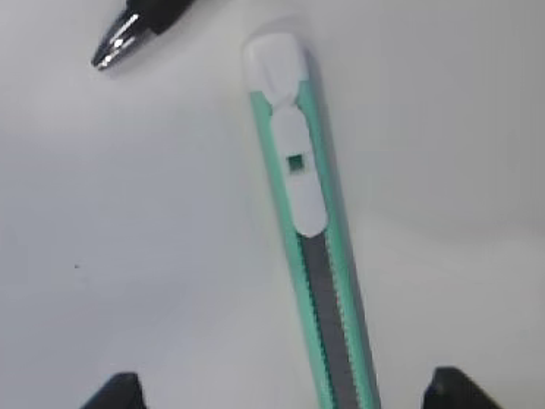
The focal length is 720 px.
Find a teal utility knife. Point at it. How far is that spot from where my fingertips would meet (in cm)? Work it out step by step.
Where the fingertips would meet: at (282, 391), depth ≈ 12.1 cm
Teal utility knife: at (287, 115), depth ≈ 18.0 cm
Ahead = object depth − fingertip depth = 18.0 − 12.1 = 5.9 cm
Right of the fingertips ≈ 0.1 cm
Down from the fingertips ≈ -5.7 cm
Distance = √(ahead² + right² + down²) = √(5.9² + 0.1² + (-5.7)²) = 8.2 cm
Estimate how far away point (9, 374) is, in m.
0.198
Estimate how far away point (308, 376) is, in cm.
20.8
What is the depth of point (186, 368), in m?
0.204
